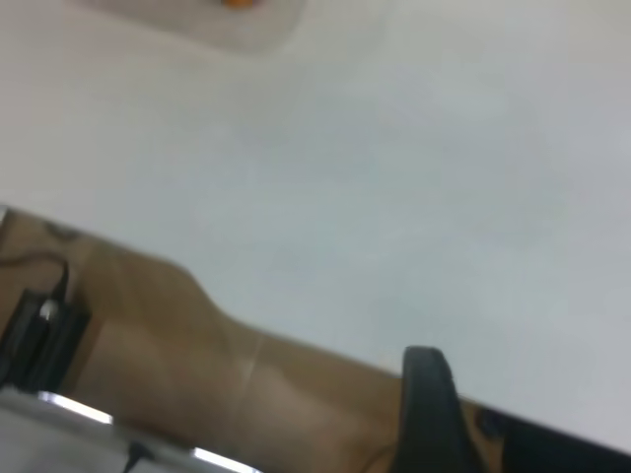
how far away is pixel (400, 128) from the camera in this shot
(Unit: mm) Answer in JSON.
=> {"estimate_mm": 420}
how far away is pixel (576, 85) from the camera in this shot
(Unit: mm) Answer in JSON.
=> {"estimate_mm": 424}
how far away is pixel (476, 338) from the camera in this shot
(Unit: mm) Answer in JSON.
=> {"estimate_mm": 389}
